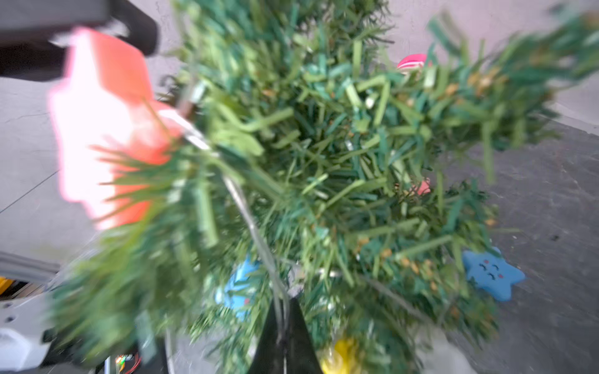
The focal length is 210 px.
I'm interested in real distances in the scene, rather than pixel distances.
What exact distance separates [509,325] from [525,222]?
0.128 meters

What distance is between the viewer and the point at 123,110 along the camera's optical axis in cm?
6.9

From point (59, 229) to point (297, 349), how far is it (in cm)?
71.5

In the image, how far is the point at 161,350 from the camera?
0.347m

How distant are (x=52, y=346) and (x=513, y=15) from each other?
779 millimetres

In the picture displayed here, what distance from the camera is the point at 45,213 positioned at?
47.3 cm

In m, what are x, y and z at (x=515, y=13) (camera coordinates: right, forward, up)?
(0.350, 0.323, 0.250)

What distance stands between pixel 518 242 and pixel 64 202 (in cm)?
83.9

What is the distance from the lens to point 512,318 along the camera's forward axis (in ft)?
0.778

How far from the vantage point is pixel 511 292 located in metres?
0.248

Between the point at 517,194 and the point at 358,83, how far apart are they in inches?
14.99

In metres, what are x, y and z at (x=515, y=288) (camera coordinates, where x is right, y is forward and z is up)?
(0.269, 0.249, -0.112)

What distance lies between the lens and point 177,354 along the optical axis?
0.336 m

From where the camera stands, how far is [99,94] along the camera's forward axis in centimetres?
7.0

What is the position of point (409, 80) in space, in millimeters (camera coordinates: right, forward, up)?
(38, 66, 31)

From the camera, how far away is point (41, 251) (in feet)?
1.685

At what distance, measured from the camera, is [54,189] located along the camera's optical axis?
1.495 ft
